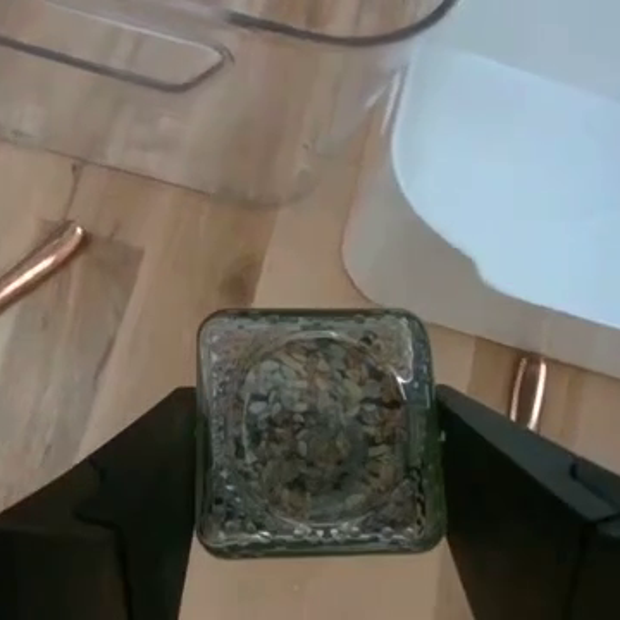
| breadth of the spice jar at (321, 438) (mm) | 40 |
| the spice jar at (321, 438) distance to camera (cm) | 9.3 |
